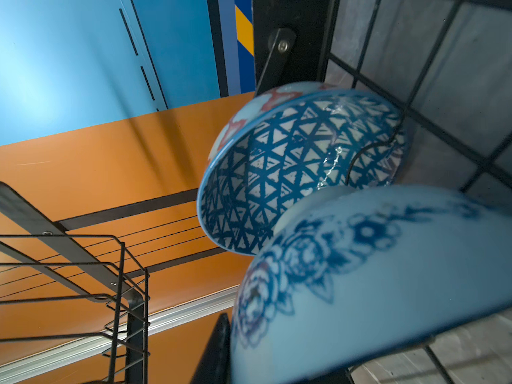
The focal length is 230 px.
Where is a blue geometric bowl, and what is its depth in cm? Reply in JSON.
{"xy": [284, 149], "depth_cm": 16.3}
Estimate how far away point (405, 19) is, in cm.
11.0
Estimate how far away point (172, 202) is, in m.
0.19
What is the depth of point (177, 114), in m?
0.27
